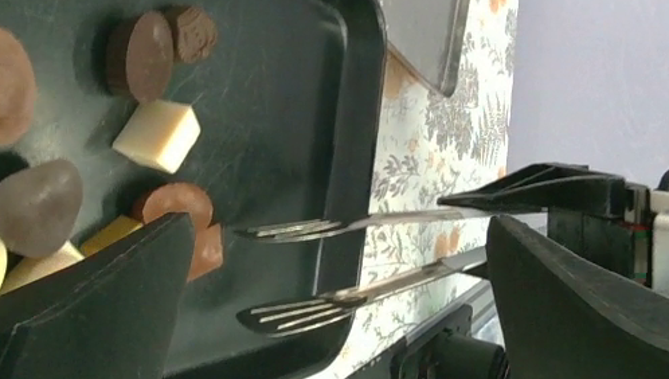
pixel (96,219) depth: 0.237 m.
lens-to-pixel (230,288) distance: 0.316 m.
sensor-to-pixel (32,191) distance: 0.194 m.
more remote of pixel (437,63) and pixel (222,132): Pixel (437,63).
